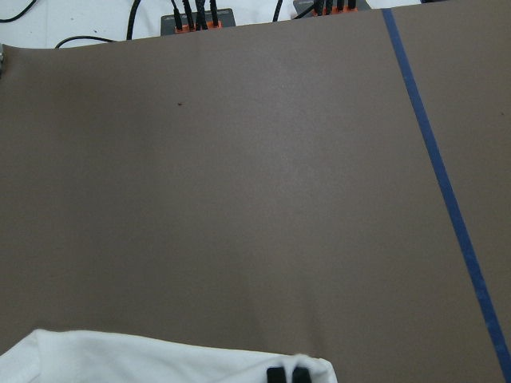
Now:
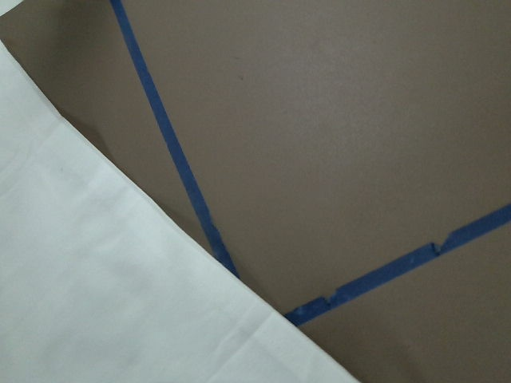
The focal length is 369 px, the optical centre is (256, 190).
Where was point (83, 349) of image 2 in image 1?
out of view
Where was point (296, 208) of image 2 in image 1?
out of view
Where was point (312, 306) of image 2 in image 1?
out of view
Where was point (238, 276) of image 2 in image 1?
out of view
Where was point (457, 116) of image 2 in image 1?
out of view
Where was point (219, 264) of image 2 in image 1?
out of view
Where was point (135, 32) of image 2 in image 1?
out of view
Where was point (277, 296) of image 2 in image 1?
out of view
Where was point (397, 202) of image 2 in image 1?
out of view
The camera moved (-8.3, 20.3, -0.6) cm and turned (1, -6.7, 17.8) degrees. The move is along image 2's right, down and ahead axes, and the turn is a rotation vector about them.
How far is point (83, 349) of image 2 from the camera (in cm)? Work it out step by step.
Same point in image 1: out of view, so can't triangulate
Depth ~ 25.2 cm
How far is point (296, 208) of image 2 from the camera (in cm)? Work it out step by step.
Same point in image 1: out of view, so can't triangulate
Depth ~ 25.6 cm
